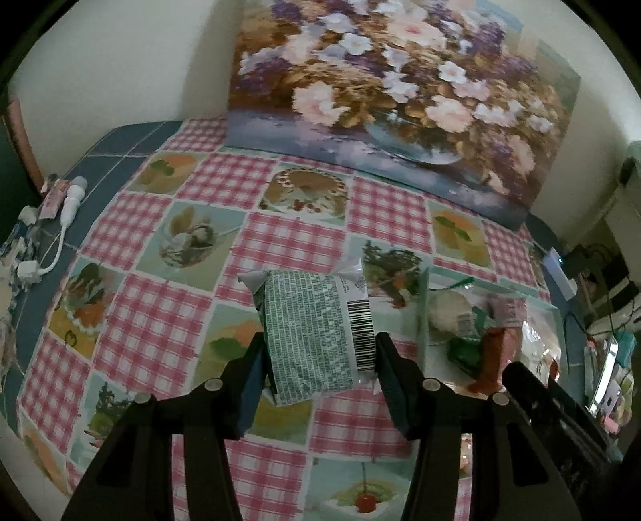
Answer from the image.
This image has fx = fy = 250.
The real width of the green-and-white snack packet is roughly 4.8 cm.
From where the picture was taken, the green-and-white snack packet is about 10.4 cm away.
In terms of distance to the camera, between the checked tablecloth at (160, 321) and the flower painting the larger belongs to the flower painting.
